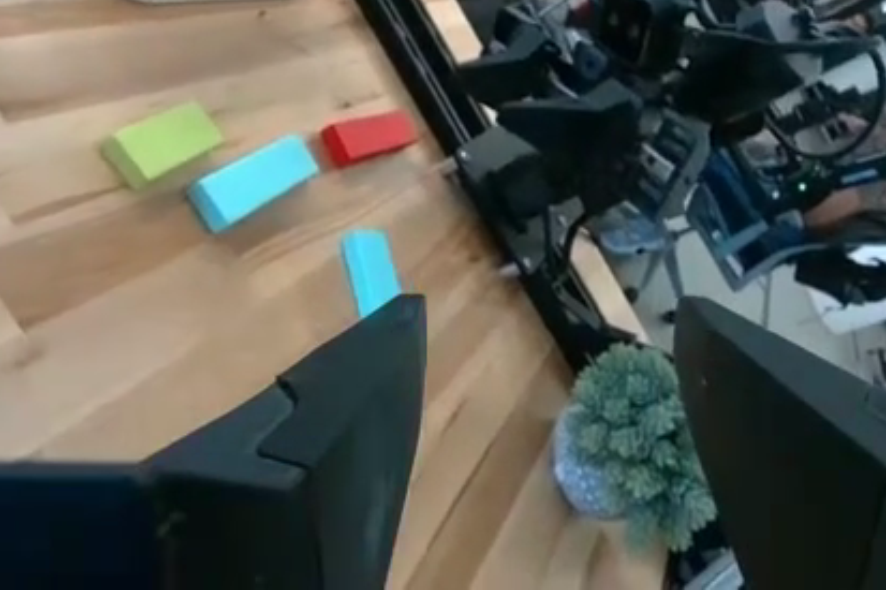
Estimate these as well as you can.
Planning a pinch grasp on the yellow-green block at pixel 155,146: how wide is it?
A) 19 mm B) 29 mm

B

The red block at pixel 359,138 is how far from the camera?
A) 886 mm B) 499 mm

B

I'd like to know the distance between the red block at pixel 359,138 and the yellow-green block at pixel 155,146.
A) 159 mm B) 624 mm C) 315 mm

A

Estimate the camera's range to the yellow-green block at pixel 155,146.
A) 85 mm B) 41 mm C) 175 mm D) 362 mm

D

